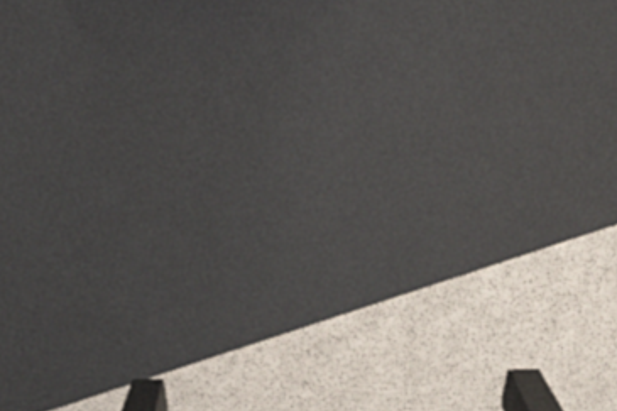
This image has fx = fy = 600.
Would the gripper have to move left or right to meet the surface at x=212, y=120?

Left, judging by the image.

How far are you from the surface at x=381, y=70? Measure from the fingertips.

Around 0.257 m, I'd say.

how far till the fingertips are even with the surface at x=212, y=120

About 0.252 m.

